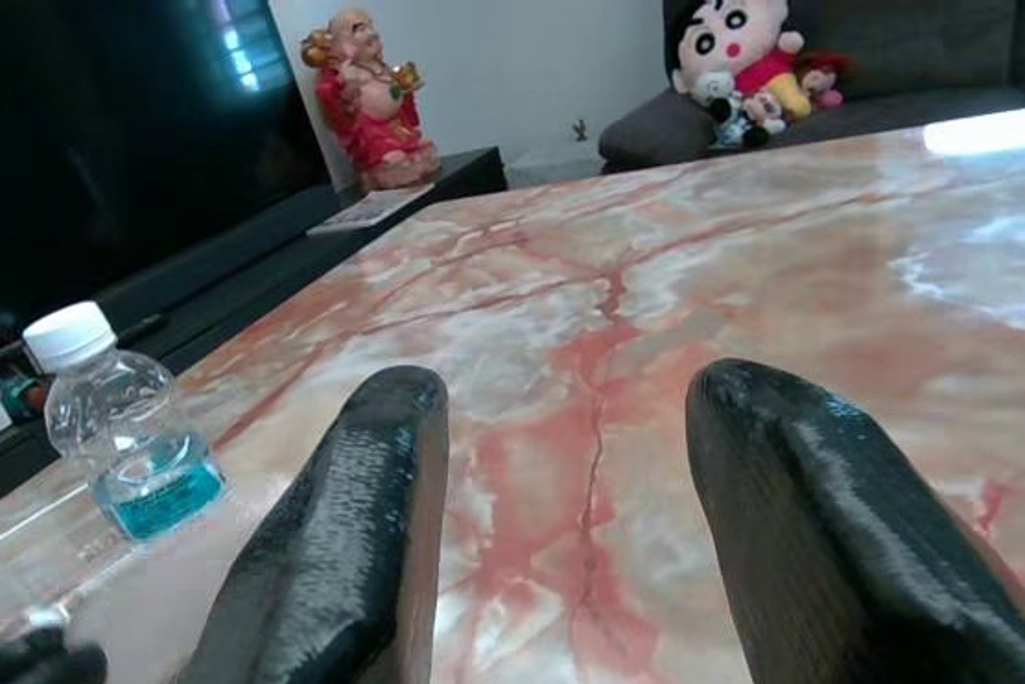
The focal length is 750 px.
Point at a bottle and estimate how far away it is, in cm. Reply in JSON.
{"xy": [117, 423], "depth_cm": 30.6}
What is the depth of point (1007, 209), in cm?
45.9
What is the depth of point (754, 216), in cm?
57.4
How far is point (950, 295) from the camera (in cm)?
39.0
